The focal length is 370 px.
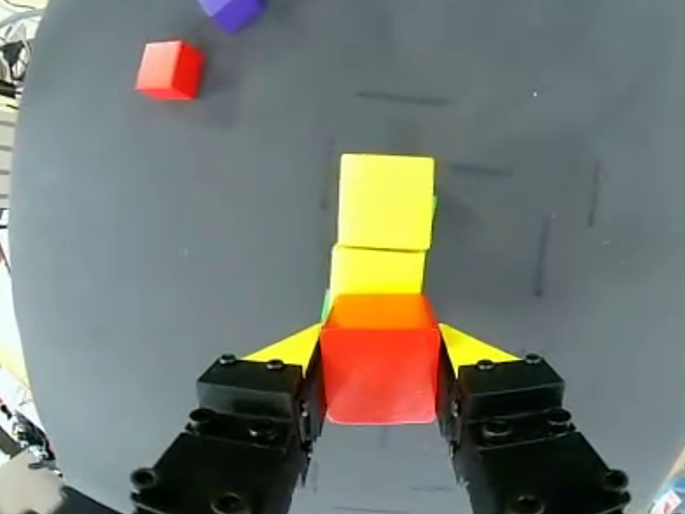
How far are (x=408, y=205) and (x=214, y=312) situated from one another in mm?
166

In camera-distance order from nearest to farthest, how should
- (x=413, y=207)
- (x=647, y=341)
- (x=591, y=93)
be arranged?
(x=413, y=207) < (x=591, y=93) < (x=647, y=341)

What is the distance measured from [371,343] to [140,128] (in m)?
0.224

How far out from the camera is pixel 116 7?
0.682 ft

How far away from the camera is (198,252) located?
0.743 ft

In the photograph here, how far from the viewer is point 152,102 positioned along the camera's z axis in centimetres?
21.5

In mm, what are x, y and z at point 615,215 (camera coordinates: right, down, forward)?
(170, -19, 185)

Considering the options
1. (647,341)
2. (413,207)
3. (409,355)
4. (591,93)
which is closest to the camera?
(409,355)

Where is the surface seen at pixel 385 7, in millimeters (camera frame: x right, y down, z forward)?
(22, -148, 183)

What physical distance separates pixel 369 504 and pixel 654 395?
0.787 ft

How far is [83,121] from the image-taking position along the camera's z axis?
0.745 ft

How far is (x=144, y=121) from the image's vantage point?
21.8 cm

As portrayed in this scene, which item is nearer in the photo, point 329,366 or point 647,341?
point 329,366

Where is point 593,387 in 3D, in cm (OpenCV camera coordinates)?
(17.0, 10.2, 20.6)

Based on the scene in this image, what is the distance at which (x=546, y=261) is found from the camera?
0.197 metres

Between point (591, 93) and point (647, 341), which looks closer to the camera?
point (591, 93)

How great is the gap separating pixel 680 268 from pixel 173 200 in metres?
0.355

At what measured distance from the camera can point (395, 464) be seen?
0.236 metres

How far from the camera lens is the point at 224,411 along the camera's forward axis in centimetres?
7.1

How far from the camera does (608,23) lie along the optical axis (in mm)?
160

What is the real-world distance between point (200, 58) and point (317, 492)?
0.322m

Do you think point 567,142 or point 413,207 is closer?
point 413,207

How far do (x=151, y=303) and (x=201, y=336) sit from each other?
0.045 meters
